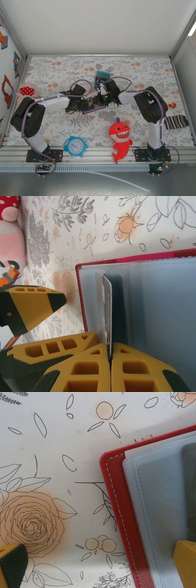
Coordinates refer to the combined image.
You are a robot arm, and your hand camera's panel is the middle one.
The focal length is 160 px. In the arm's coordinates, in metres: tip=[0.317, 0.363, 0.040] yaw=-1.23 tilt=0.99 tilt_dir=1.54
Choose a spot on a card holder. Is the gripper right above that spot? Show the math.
Card holder: at (170, 326)
Spot straight below the gripper: (138, 342)
Offset right in the picture: about 0.023 m
Offset up in the picture: about 0.018 m
Picture right, in the arm's axes = (cos(yaw), sin(yaw)) = (cos(-1.23), sin(-1.23)) = (0.334, -0.942)
Picture up, in the arm's axes = (-sin(yaw), cos(yaw)) = (0.942, 0.334)
Move = offset right * picture right + offset up * picture up = 0.023 * (0.334, -0.942) + 0.018 * (0.942, 0.334) = (0.025, -0.016) m
Goal = tip + move = (0.317, 0.363) + (0.025, -0.016) = (0.342, 0.347) m
Length of the move = sqrt(0.025^2 + (-0.016)^2) = 0.030 m
Lined up (within 0.02 m)? 0.030 >= 0.02, so no
